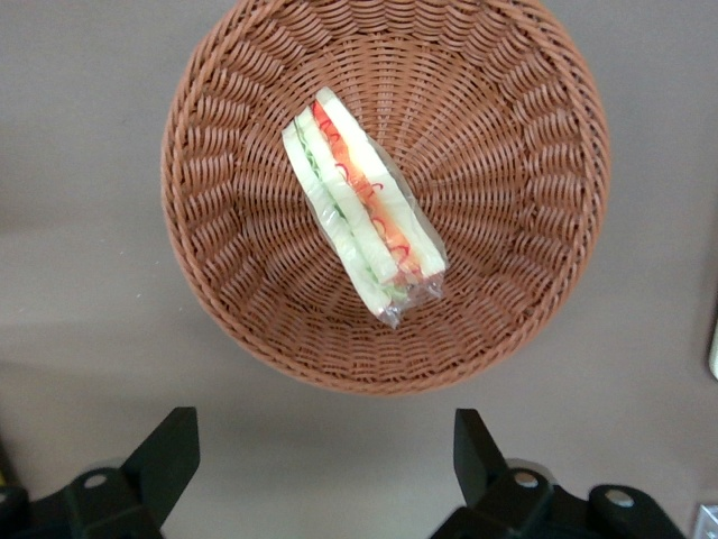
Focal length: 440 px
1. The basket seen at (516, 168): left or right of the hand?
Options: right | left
right
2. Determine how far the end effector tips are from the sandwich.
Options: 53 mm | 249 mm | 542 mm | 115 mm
115 mm
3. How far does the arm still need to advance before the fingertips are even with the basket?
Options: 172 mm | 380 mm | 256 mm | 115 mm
172 mm
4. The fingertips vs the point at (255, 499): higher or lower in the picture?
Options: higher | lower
higher
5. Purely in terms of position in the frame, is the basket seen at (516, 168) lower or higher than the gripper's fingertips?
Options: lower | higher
higher
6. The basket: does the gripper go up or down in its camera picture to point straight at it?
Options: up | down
up
